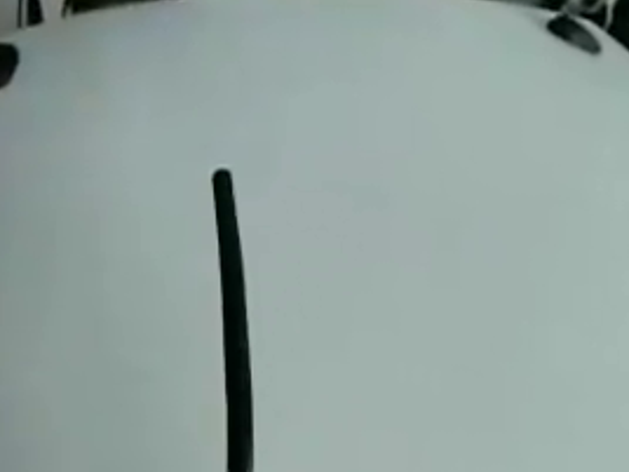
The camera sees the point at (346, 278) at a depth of 266 millimetres.
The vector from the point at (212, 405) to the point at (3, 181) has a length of 195 millimetres.
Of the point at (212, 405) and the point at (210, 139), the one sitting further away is the point at (210, 139).
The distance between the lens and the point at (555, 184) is 382 millimetres.
